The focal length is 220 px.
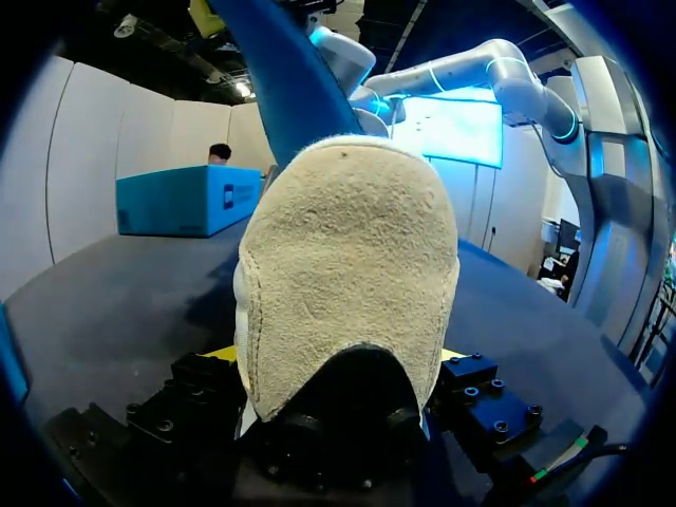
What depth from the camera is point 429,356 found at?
67mm

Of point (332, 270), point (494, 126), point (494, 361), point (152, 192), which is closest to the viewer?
point (332, 270)

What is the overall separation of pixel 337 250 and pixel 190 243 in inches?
15.28

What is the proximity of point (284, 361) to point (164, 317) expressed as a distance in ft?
0.533

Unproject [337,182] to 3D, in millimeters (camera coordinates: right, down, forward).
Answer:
(1, -22, 62)

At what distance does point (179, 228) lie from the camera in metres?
0.370

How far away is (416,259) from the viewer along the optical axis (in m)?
0.066

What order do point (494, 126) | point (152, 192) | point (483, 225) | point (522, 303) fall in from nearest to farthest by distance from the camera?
1. point (522, 303)
2. point (152, 192)
3. point (494, 126)
4. point (483, 225)

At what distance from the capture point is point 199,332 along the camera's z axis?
5.74 inches

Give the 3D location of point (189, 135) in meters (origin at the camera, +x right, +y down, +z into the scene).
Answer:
(-1.642, -1.389, 1.831)

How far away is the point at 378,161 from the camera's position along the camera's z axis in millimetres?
62

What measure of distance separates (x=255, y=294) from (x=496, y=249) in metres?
2.744

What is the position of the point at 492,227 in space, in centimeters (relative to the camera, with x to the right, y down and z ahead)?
(161.6, -32.4, 187.3)

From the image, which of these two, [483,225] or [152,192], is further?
[483,225]

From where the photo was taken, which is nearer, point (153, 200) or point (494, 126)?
point (153, 200)

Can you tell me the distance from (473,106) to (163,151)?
9.403 feet

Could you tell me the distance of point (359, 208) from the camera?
0.207ft

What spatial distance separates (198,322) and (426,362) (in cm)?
17.3

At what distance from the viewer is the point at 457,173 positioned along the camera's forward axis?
192.7cm

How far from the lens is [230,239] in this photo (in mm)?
388

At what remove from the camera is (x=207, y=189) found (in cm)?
35.5

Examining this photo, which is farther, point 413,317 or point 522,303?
point 522,303
